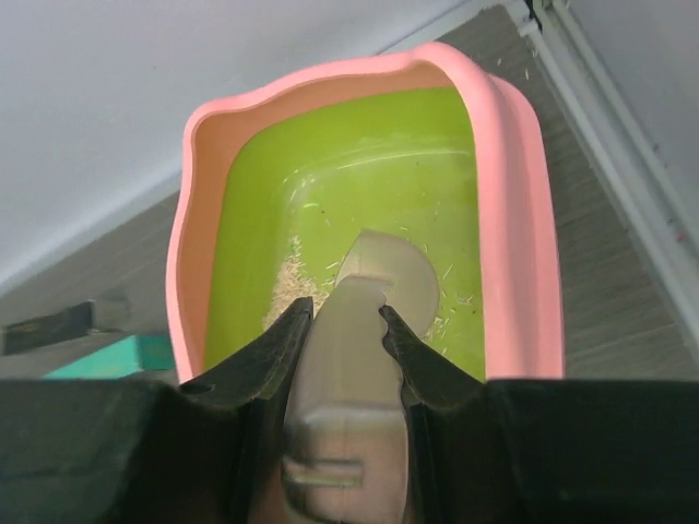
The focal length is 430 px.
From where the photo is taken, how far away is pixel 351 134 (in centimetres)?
39.7

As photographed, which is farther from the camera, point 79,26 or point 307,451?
point 79,26

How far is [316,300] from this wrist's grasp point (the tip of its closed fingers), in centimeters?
27.3

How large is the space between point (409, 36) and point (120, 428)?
504 mm

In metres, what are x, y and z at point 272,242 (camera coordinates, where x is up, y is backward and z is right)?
(0.019, -0.441, -0.081)

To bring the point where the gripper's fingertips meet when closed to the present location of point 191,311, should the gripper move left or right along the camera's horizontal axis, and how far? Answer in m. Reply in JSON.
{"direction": "left", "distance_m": 0.122}

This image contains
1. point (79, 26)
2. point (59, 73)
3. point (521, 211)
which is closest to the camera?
point (521, 211)

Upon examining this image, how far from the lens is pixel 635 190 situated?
0.356m

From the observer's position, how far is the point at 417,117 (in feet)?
1.183

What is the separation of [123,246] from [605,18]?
581mm

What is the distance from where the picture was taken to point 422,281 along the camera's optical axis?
18.6cm

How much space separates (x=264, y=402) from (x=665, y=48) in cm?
34.2

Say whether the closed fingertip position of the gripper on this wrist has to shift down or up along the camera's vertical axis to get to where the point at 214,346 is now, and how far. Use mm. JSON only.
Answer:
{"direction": "down", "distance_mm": 55}

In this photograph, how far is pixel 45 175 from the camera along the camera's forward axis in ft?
1.686

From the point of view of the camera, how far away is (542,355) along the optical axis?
242mm

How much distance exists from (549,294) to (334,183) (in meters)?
0.249

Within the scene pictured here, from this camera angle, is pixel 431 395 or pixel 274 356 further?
pixel 274 356

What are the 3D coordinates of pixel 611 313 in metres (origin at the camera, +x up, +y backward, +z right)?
(-0.039, -0.318, 0.195)

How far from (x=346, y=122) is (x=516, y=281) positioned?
225mm

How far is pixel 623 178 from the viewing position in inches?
13.99

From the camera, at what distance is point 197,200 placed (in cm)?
33.9

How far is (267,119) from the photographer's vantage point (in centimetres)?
35.0

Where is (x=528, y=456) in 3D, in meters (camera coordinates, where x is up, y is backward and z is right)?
(-0.015, -0.033, 0.014)

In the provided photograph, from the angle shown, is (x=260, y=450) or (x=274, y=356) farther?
(x=274, y=356)

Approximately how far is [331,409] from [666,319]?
1.053ft

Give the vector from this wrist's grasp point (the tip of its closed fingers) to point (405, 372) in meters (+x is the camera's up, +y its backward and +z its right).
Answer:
(-0.005, 0.062, 0.014)

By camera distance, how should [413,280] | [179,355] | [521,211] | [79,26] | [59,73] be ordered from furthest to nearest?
[59,73]
[79,26]
[179,355]
[521,211]
[413,280]
